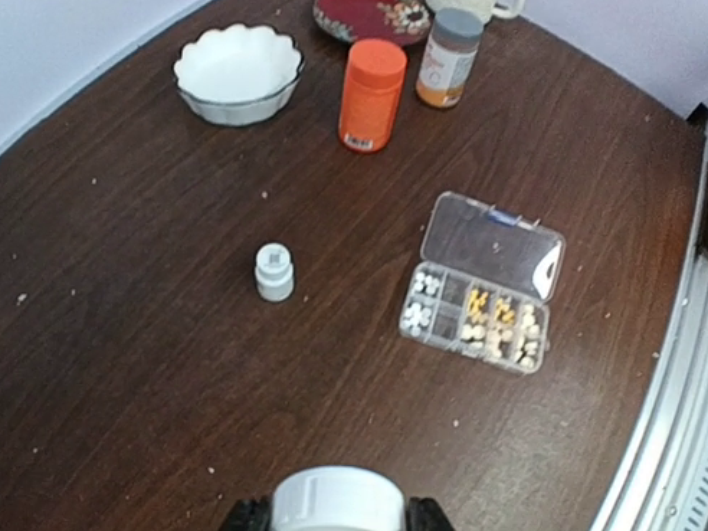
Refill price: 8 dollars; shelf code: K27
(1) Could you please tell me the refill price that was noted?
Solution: The refill price is 8 dollars.
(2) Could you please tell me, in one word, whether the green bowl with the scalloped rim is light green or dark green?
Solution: White
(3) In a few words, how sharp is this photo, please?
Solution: Slightly soft and grainy
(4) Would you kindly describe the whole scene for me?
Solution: A dark wood-look surface holds an open, clear compartment box of white and yellowish pills and a small white bottle. Further back are a scalloped bowl, an orange bottle, a bottle with a grey lid, and a partly visible floral item and cream mug. A white, rounded object is held at the bottom edge of the view.
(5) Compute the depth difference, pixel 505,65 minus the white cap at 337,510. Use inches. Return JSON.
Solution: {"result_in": 20.1}
